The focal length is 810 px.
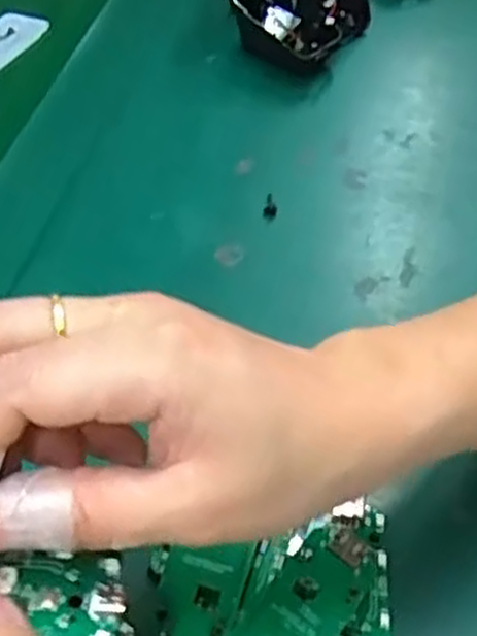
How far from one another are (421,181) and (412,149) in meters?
0.029

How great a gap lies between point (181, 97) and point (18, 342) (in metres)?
0.339

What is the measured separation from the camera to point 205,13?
615 mm

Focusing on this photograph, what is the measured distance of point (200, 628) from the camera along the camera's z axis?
297mm

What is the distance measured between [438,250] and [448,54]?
0.189 metres

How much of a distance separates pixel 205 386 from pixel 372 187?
28.6cm

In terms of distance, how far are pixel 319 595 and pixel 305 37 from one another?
0.367 metres

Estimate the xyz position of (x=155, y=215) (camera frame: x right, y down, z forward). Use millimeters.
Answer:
(-46, -57, 444)

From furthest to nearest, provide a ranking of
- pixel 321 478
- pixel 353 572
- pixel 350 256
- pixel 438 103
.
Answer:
pixel 438 103, pixel 350 256, pixel 353 572, pixel 321 478

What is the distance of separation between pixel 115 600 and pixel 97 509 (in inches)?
1.16

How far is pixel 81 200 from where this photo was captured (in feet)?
1.483

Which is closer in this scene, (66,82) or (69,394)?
(69,394)

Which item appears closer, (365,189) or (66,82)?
(365,189)

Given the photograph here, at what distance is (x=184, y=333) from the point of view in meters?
0.199

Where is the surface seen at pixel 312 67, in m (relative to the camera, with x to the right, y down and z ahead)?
(0.048, -0.163, 0.517)

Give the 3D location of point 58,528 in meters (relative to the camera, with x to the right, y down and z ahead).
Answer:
(-0.044, 0.051, 0.202)

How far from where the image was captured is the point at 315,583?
0.307m

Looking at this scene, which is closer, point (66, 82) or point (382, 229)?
point (382, 229)

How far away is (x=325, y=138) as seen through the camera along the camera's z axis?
480mm

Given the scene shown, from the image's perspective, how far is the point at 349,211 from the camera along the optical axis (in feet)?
1.454

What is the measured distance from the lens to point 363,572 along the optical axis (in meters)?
0.310

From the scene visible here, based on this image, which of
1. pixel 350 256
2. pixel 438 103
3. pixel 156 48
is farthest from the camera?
pixel 156 48

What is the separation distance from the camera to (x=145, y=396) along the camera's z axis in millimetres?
196
